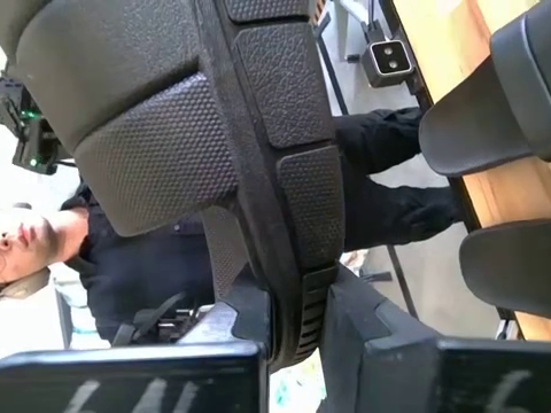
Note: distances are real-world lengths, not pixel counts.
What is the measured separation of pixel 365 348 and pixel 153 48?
7.2 centimetres

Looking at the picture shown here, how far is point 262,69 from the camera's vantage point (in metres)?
0.082

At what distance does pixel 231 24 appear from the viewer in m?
0.080

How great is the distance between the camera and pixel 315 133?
0.086 m

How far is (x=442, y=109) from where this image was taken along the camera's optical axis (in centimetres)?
37.6

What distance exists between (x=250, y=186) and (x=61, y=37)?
53 mm

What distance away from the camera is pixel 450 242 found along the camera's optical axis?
1.500 m

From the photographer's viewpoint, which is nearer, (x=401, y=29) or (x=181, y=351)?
(x=181, y=351)

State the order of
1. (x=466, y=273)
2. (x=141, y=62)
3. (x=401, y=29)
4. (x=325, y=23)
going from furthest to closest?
(x=325, y=23)
(x=401, y=29)
(x=466, y=273)
(x=141, y=62)

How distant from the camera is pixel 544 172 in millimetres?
331

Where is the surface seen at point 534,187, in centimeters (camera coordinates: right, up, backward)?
(23.2, 1.7, -34.3)

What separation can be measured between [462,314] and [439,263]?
216mm

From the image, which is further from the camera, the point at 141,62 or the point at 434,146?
the point at 434,146

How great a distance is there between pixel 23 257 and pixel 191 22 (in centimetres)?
77.8

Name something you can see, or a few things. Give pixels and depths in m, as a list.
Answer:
- person (0, 252): 0.669 m

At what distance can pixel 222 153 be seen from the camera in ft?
0.270

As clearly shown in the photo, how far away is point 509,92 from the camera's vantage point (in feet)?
0.890

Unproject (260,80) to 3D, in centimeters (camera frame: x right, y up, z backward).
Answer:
(-0.4, 2.8, -8.2)
